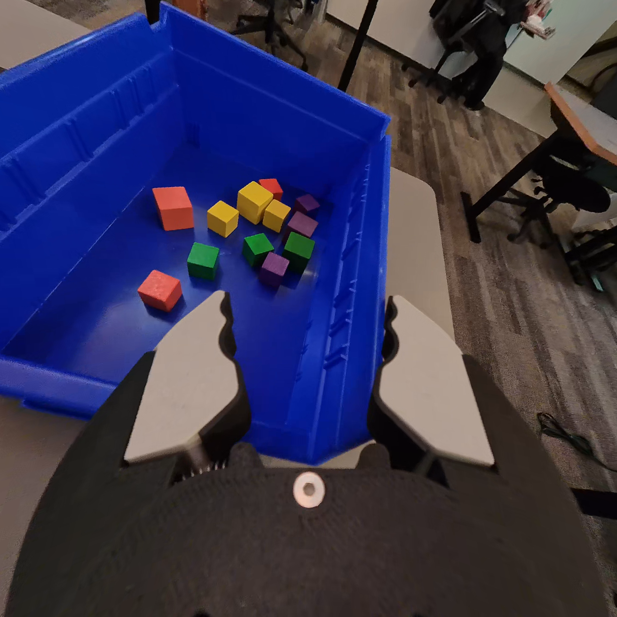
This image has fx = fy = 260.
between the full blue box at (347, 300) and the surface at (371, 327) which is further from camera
The full blue box at (347, 300), by depth.
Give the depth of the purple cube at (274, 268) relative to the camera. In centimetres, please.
Looks like 22.2 centimetres.
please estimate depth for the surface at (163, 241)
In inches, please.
The camera is 8.8 inches from the surface at (163, 241).
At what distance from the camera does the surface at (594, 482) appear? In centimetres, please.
Maybe 126.3 centimetres.
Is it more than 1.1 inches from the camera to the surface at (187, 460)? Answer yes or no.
yes
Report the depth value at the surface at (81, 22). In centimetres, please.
162.8 centimetres.
